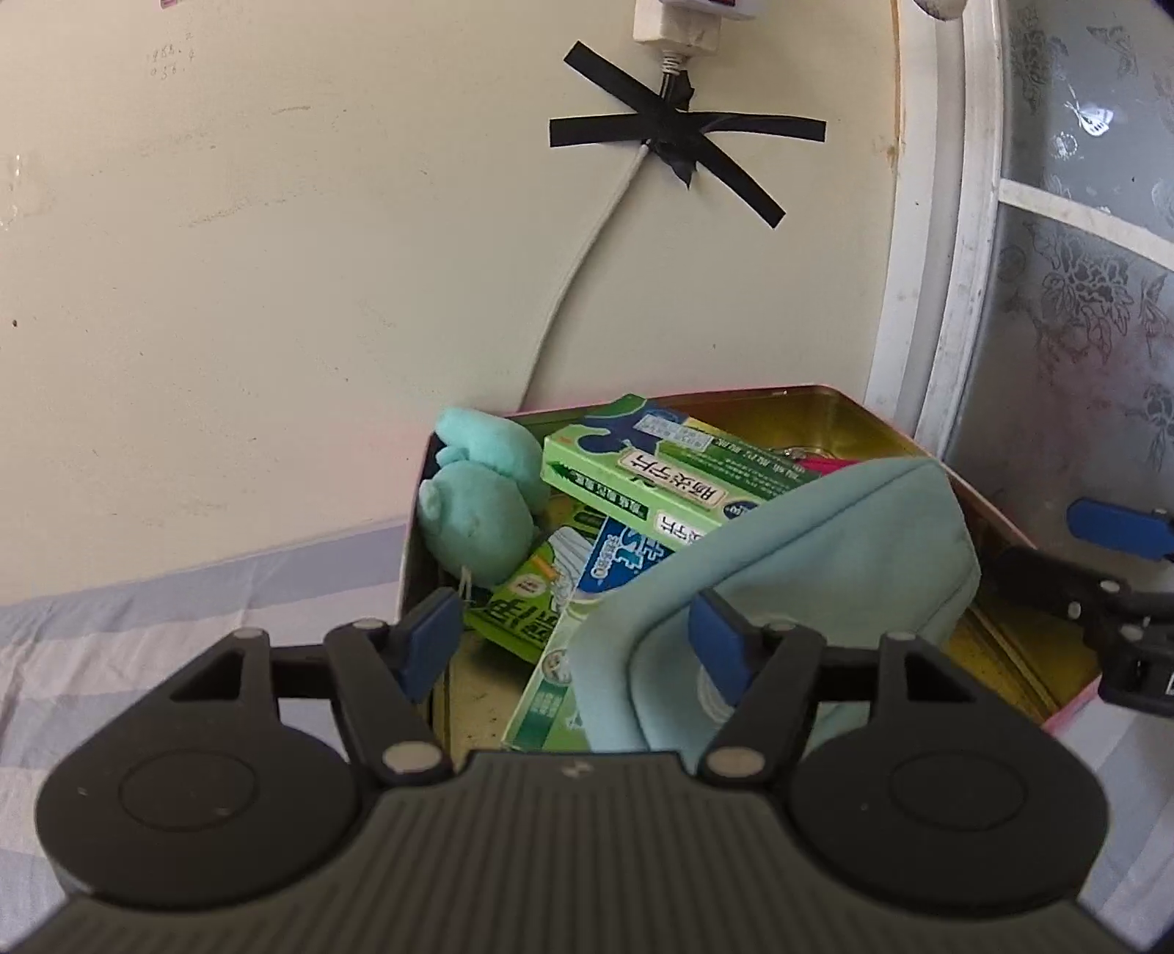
Operator: Does the teal plush toy at 475,511 have a width larger than 0.034 m? Return a boolean.
Robot: true
Operator: Where along the depth axis is the teal plush toy at 475,511, counting from the camera? Reply in plain English.
Robot: The teal plush toy at 475,511 appears at a camera distance of 0.287 m.
